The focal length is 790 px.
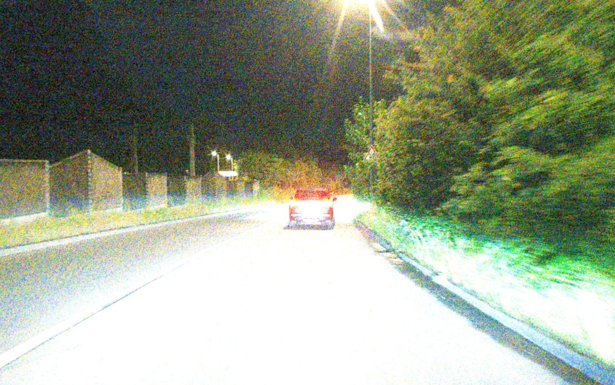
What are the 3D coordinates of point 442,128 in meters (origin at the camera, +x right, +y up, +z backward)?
(2.40, 1.08, -14.12)

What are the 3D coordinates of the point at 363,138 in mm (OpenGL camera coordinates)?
(3273, 2993, -46373)

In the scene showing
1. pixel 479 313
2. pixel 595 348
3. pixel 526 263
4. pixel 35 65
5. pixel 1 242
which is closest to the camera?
pixel 595 348

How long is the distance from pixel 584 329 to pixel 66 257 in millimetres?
12988

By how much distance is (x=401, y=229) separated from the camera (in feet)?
69.5

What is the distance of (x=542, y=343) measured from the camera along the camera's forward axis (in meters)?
8.05

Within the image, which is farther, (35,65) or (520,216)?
(35,65)

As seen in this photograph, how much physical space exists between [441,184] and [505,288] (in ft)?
20.4

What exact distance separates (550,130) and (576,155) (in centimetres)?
139

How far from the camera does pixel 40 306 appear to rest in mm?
10132

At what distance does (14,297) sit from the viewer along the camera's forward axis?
35.9 feet

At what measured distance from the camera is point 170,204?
132 feet

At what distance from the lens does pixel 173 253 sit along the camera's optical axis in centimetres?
1891

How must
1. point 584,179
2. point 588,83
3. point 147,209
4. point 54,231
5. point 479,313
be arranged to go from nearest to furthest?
point 584,179
point 588,83
point 479,313
point 54,231
point 147,209

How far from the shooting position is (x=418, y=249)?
1660cm

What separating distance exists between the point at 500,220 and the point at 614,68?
2.15 metres

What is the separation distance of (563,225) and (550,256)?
33.6 inches

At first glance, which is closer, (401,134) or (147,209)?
(401,134)

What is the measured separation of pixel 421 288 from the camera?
12521 millimetres

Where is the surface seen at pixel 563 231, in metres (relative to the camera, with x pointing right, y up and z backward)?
(2.78, -0.41, -8.69)

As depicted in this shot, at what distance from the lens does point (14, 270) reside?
48.4 ft

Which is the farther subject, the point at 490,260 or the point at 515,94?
the point at 515,94

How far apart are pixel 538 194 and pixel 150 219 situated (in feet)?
82.5
